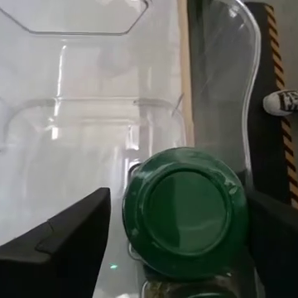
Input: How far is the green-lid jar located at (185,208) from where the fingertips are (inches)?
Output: The Euclidean distance from the gripper fingertips to the green-lid jar located at (185,208) is 0.7 inches.
